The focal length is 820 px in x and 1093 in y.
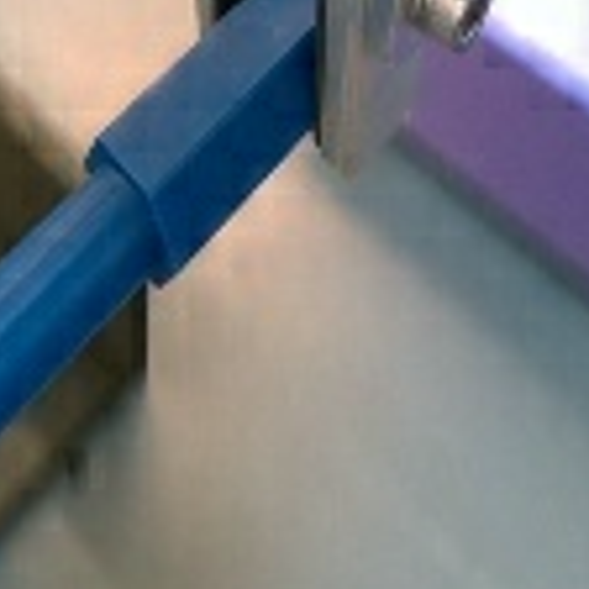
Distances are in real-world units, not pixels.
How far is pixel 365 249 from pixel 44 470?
0.390 ft

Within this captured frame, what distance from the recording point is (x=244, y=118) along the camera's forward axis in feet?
0.440

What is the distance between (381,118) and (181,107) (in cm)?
3.5

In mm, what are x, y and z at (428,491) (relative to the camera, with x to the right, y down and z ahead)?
(38, 42, 239)

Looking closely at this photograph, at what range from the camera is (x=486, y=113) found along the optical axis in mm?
275

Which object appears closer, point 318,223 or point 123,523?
point 123,523

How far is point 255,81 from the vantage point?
0.134 metres

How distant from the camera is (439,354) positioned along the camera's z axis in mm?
263

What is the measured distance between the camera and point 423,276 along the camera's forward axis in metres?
0.278

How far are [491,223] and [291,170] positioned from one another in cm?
7.2

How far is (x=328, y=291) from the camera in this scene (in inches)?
10.62

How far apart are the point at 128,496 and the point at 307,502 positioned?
0.162 feet

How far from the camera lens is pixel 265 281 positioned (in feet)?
0.880

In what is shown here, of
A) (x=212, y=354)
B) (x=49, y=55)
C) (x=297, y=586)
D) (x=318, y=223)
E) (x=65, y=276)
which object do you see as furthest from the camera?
(x=49, y=55)

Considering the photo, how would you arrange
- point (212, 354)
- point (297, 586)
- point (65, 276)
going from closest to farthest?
point (65, 276) < point (297, 586) < point (212, 354)

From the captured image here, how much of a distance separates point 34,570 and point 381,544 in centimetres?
9.3

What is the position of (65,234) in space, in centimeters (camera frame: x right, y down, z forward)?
(-3.5, -0.7, 12.3)

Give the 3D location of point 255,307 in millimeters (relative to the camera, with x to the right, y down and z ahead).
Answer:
(-13, 3, 262)

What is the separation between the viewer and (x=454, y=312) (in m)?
0.272

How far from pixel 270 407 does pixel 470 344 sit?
0.068m

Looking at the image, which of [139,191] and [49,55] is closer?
[139,191]

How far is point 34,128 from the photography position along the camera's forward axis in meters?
0.218

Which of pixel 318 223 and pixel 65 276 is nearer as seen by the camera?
pixel 65 276
